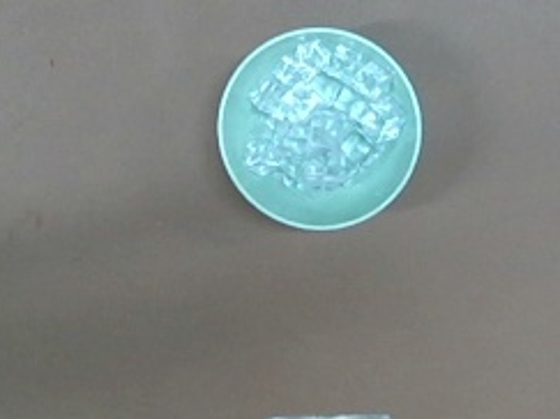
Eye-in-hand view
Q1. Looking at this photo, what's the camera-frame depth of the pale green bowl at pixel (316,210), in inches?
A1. Approximately 24.1 in.

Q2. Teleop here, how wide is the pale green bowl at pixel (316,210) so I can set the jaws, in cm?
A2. Approximately 13.5 cm.

